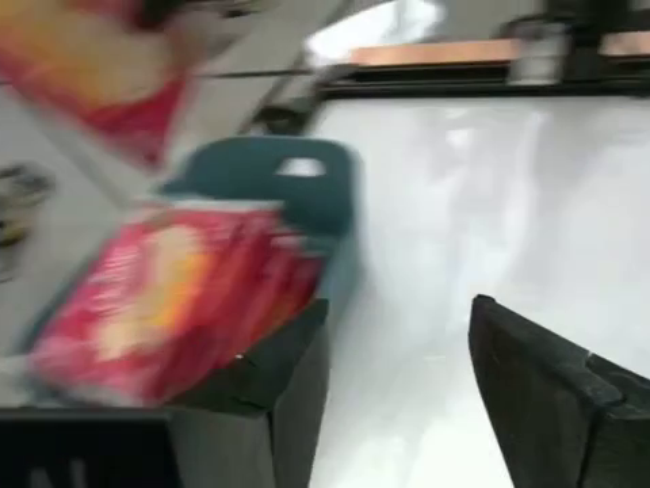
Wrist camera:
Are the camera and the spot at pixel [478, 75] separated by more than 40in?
No.
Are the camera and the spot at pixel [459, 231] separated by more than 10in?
Yes.
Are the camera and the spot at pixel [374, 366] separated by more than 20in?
No.
